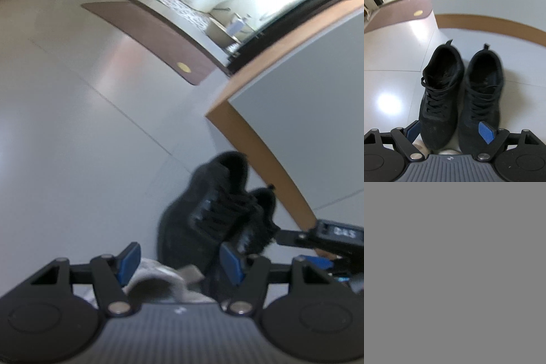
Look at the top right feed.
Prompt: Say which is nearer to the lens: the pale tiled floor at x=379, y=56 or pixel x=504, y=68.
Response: Pixel x=504, y=68.

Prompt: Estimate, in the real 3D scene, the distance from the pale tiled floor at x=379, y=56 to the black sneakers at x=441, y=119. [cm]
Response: About 46.9 cm.

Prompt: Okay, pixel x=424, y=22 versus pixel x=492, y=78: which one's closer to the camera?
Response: Pixel x=492, y=78.

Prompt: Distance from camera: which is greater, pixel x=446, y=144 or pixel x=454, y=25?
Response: Pixel x=454, y=25.

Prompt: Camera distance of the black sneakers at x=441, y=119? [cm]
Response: About 28.0 cm.

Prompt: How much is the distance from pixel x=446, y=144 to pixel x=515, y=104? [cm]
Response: About 25.4 cm.

